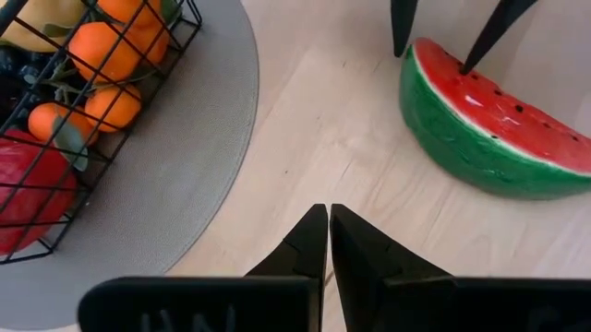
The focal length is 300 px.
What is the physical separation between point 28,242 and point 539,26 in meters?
0.404

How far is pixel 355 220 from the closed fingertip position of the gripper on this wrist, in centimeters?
2.2

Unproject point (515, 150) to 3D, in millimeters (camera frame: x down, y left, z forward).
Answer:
(-10, -117, 159)

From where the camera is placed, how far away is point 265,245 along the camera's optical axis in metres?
0.213

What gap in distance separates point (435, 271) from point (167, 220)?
21.7cm

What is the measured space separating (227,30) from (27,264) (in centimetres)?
26.2

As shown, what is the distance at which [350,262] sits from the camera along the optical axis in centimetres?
7.5

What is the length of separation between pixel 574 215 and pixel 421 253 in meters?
0.093

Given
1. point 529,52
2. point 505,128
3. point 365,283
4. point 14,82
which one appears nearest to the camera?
point 365,283

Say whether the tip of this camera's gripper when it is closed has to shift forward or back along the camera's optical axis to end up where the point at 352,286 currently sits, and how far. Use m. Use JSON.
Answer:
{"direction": "back", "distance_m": 0.035}

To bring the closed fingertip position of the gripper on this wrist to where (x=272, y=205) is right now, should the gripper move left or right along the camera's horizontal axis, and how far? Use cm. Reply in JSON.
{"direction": "left", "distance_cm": 2.9}

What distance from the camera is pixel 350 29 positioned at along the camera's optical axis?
24.2 centimetres

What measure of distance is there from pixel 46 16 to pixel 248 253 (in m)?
0.211

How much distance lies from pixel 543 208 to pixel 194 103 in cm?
26.4

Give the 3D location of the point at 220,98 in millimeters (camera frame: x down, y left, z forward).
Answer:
(-60, 65, 250)

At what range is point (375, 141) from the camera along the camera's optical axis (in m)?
0.215

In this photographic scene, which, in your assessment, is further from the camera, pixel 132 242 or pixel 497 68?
pixel 132 242

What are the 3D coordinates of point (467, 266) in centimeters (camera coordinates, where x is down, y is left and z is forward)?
(6.1, -10.5, 18.4)

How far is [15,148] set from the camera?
0.660 feet

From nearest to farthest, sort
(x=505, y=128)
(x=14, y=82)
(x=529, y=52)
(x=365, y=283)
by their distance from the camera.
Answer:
(x=365, y=283) → (x=505, y=128) → (x=529, y=52) → (x=14, y=82)

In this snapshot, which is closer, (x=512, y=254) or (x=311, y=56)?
(x=512, y=254)

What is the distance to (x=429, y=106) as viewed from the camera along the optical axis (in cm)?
18.1

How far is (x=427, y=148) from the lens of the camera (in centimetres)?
20.2

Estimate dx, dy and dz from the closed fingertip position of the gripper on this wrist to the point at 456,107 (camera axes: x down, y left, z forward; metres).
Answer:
(-0.055, -0.080, 0.060)

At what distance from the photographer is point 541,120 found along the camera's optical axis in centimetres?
17.1

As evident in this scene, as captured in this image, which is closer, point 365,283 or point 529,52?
point 365,283

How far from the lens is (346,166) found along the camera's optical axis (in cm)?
21.5
